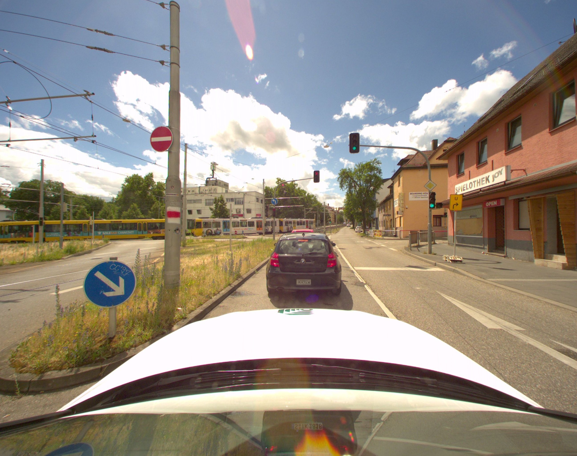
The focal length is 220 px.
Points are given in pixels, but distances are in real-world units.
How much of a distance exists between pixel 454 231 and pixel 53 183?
105 meters

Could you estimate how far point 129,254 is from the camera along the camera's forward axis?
13319mm

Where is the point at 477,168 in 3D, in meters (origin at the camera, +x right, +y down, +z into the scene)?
(10.25, -3.17, 11.97)

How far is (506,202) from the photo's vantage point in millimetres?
9780

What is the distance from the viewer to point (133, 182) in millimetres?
67847

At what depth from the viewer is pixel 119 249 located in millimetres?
16317

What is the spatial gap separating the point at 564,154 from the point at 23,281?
17.7m

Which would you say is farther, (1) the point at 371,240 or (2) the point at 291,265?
(1) the point at 371,240

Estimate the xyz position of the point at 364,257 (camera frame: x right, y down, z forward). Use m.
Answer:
(3.61, 1.54, 10.85)

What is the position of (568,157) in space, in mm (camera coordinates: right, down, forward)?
(9105, -2263, 7115)

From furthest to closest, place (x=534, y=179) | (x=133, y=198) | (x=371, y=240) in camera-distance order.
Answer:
1. (x=133, y=198)
2. (x=371, y=240)
3. (x=534, y=179)

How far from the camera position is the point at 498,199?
1003 centimetres

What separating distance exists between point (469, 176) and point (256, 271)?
44.6 feet

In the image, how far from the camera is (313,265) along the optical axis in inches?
175

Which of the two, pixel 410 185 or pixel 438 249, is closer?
pixel 438 249

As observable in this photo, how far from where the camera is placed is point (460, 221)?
45.2 feet

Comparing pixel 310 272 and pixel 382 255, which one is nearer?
pixel 310 272

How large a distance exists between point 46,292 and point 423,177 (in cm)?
3083

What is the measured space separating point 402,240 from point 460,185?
12.6 metres

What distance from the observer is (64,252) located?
40.8 feet

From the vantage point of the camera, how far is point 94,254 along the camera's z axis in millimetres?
13527

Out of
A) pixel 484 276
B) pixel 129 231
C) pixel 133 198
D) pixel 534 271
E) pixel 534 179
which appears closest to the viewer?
pixel 484 276

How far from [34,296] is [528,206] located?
1545 centimetres
